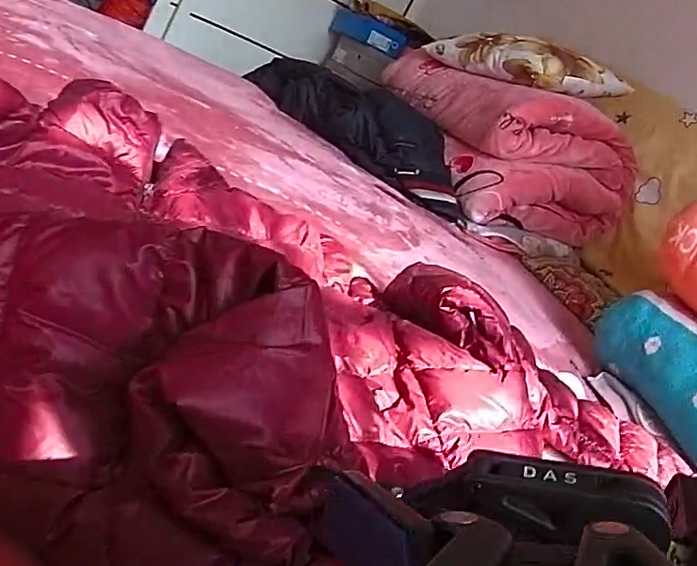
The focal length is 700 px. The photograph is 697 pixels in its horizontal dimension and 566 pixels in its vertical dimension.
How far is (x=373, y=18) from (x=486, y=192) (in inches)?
45.89

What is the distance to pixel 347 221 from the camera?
88.2 cm

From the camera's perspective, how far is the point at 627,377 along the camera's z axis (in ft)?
3.140

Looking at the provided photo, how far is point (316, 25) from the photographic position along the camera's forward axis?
8.142ft

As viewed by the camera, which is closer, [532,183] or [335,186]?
[335,186]

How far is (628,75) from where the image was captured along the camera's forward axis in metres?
1.713

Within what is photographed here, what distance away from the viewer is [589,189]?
1.432 meters

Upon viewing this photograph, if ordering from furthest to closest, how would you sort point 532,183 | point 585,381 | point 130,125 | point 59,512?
point 532,183 > point 585,381 > point 130,125 > point 59,512

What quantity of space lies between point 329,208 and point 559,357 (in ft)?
1.225

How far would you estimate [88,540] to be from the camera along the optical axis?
0.673 ft

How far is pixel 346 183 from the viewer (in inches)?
42.26

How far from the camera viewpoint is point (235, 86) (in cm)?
137.6

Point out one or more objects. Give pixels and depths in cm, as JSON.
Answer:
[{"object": "dark garment", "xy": [344, 112], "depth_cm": 142.7}]

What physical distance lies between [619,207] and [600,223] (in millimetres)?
57

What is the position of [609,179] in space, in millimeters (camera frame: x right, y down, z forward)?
(585, -222, 1445)

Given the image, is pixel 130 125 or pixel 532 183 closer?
pixel 130 125

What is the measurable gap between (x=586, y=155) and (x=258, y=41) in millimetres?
1452

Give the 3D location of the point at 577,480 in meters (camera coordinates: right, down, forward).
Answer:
(0.088, 0.070, 0.241)
